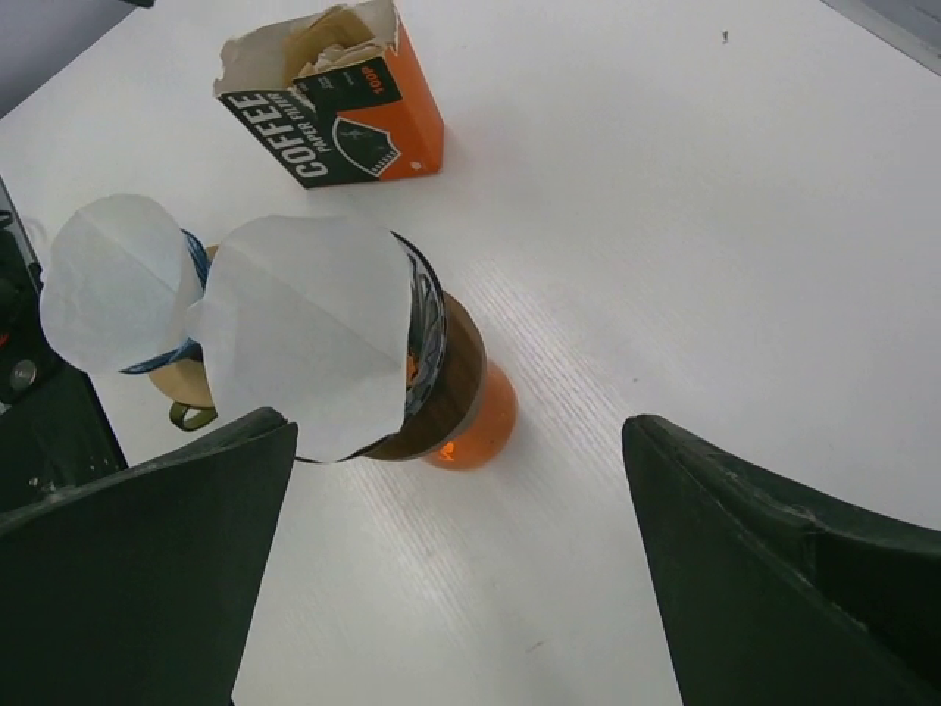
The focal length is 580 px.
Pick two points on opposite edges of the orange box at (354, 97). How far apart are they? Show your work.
Physical span ≈ 14.3 cm
Endpoints: (249, 128), (424, 77)
Span in pixels = √((424 − 249)² + (128 − 77)²) = 182 px
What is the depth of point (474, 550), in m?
0.411
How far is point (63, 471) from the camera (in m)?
0.514
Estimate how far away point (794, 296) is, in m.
0.405
